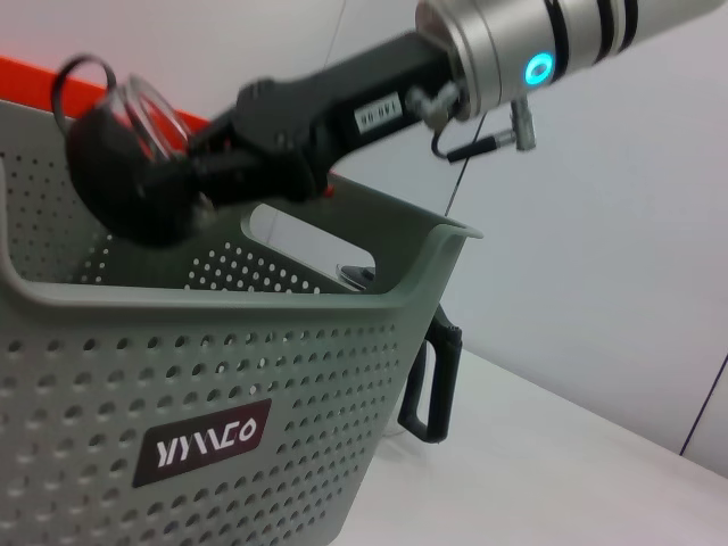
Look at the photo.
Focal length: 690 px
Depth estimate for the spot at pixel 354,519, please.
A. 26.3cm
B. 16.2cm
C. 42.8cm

C

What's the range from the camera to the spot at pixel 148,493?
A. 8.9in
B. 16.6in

A

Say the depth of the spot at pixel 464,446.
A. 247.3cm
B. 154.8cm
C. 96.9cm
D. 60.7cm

D

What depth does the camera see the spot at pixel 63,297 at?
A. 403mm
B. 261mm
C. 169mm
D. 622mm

C

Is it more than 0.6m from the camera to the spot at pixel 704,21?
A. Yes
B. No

A

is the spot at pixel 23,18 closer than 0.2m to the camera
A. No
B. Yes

A

